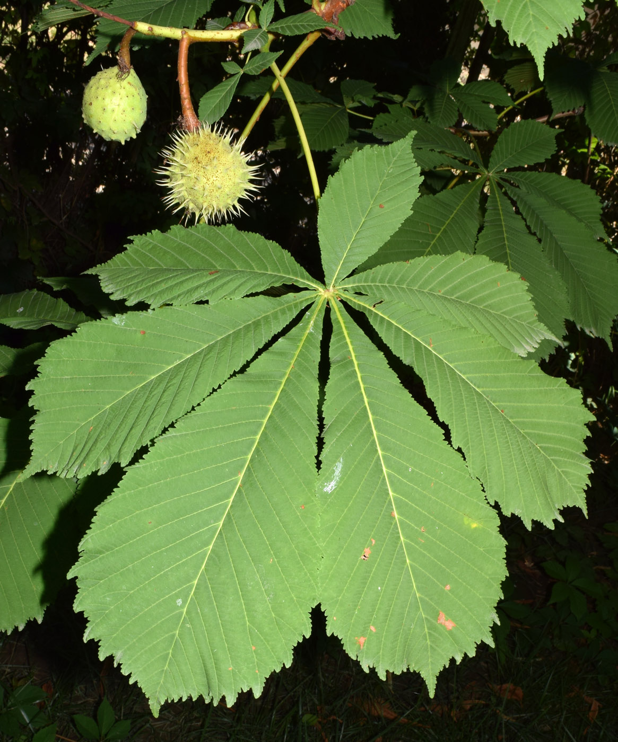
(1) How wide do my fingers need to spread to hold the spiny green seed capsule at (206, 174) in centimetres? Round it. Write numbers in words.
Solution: Five centimetres.
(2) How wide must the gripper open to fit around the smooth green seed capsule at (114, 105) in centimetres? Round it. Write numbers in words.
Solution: Three centimetres.
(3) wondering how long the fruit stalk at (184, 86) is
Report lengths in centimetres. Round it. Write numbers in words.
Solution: Five centimetres.
